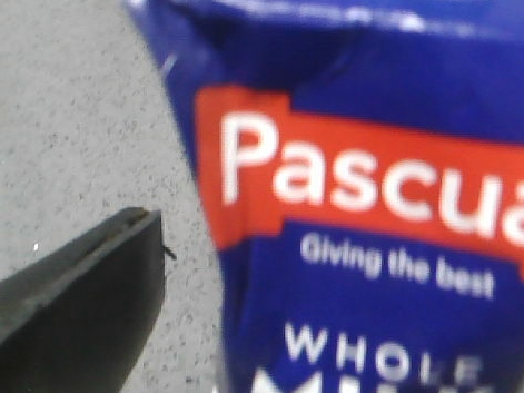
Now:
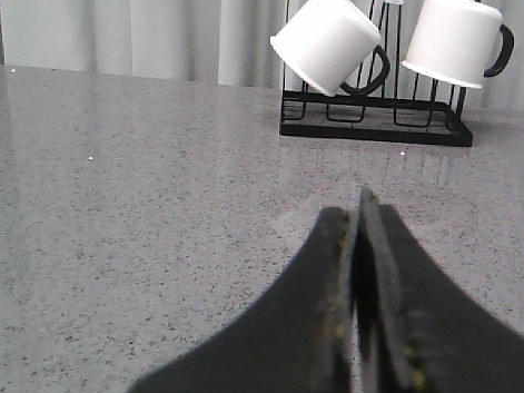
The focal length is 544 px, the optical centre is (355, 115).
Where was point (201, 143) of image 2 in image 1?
[91, 110]
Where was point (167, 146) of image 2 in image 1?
[28, 122]
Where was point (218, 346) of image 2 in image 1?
on the gripper
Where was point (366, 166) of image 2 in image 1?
hidden
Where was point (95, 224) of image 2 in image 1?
out of view
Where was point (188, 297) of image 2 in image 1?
out of view
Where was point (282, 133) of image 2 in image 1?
hidden
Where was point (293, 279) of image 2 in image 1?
on the gripper
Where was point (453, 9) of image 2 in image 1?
out of view
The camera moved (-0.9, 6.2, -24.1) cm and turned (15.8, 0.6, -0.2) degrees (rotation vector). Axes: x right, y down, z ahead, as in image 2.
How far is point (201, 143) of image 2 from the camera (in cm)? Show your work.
Same point in image 1: (91, 110)
Lens distortion: small
With the camera's turn undone = (91, 110) rotated by (-15.8, -0.6, 0.2) degrees = (74, 263)
Disparity in x = 74 - 201 = -127 px
Pixels from centre = 74 - 355 = -281 px
Depth = (focal length * move right - pixels from centre * move ahead) / disparity = (544 * (-0.9) - (-281) * (-24.1)) / (-127) = (-489.6 - 6772.1) / (-127) = -7261.7 / (-127) = 57.2 cm
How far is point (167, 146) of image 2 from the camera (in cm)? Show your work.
Same point in image 1: (28, 122)
Lens distortion: small
With the camera's turn undone = (28, 122) rotated by (-15.8, -0.6, 0.2) degrees = (6, 276)
Disparity in x = 6 - 167 = -161 px
Pixels from centre = 6 - 355 = -349 px
Depth = (focal length * move right - pixels from centre * move ahead) / disparity = (544 * (-0.9) - (-349) * (-24.1)) / (-161) = (-489.6 - 8410.9) / (-161) = -8900.5 / (-161) = 55.3 cm
